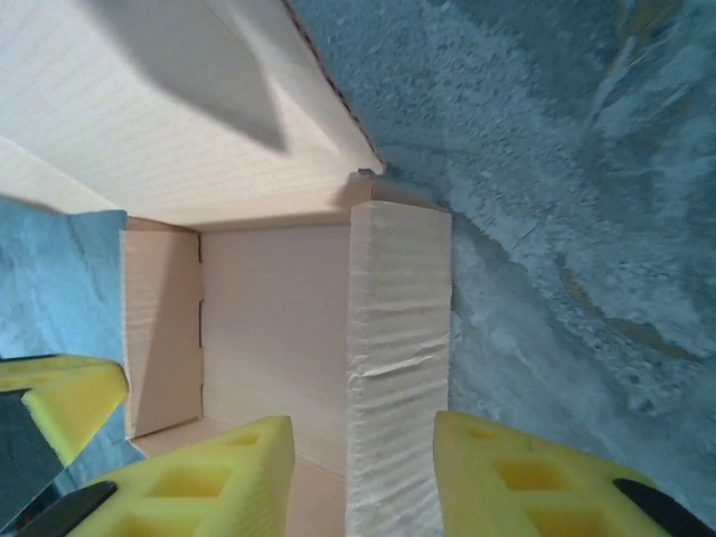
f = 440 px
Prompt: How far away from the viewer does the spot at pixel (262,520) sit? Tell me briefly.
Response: Approximately 6.8 cm.

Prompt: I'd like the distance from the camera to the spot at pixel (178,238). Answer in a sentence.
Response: I'd estimate 21.8 cm.

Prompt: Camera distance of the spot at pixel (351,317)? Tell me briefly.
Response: About 11.1 cm from the camera.

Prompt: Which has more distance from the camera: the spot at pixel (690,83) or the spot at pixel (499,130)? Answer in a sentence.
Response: The more distant is the spot at pixel (499,130).

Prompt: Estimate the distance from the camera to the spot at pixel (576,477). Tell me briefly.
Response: About 6.4 cm.

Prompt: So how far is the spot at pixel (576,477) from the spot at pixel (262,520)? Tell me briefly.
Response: Around 4.8 cm.

